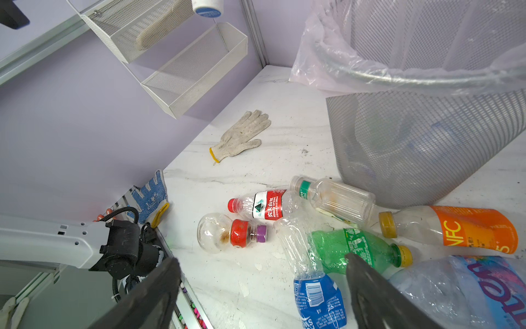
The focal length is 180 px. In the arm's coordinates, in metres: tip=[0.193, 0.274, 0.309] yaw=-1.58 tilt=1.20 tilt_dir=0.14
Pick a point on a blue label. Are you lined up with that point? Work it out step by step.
Blue label: at (318, 294)
Where the gripper would land if lowered vertically: (315, 303)
Error right in the picture ≈ 0.007 m
Error up in the picture ≈ 0.010 m
Picture right, in the arm's axes = (cos(yaw), sin(yaw)) = (cos(-1.58), sin(-1.58)) = (-0.009, -1.000)
Picture up, in the arm's axes = (-sin(yaw), cos(yaw)) = (1.000, -0.009)
Move = error right · picture right + error up · picture up = 0.007 · (-0.009, -1.000) + 0.010 · (1.000, -0.009) = (0.010, -0.007) m
Goal = tip + move = (0.193, 0.274) + (0.010, -0.007) = (0.203, 0.267) m
Distance to move = √(0.010² + (-0.007)²) = 0.012 m
Lined up (within 0.02 m)? 0.012 < 0.02, so yes
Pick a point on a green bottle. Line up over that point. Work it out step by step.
Green bottle: at (338, 242)
Where the gripper would land if lowered vertically: (315, 303)
Error right in the picture ≈ 0.052 m
Error up in the picture ≈ 0.077 m
Picture right, in the arm's axes = (cos(yaw), sin(yaw)) = (cos(-1.58), sin(-1.58)) = (-0.009, -1.000)
Picture up, in the arm's axes = (-sin(yaw), cos(yaw)) = (1.000, -0.009)
Move = error right · picture right + error up · picture up = 0.052 · (-0.009, -1.000) + 0.077 · (1.000, -0.009) = (0.077, -0.053) m
Goal = tip + move = (0.193, 0.274) + (0.077, -0.053) = (0.270, 0.221) m
Distance to move = √(0.077² + (-0.053)²) = 0.093 m
Already lined up (within 0.02 m)? 0.093 ≥ 0.02, so no
